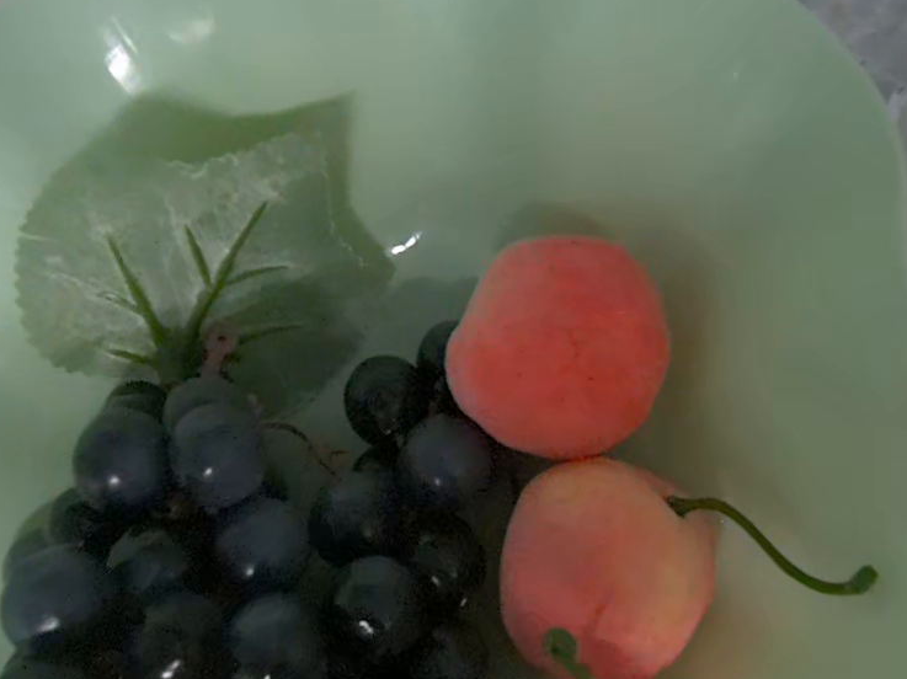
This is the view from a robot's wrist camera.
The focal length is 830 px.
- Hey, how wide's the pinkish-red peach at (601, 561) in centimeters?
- 3.8cm
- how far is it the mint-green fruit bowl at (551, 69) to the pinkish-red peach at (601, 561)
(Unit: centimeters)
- 8.2cm
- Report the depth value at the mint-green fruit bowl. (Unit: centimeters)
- 14.9cm
